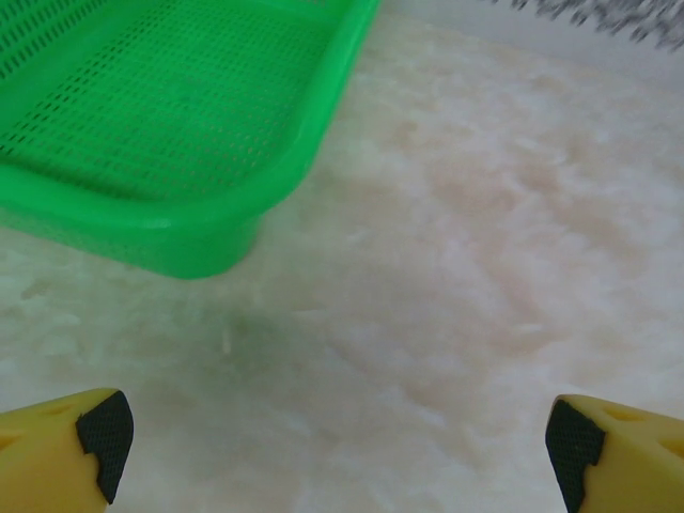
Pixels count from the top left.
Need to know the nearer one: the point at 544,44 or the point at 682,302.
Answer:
point at 682,302
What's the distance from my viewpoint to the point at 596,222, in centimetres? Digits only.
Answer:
30.4
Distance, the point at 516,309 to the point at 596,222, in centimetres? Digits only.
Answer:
11.2
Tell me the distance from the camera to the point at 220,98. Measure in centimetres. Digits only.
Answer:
32.3
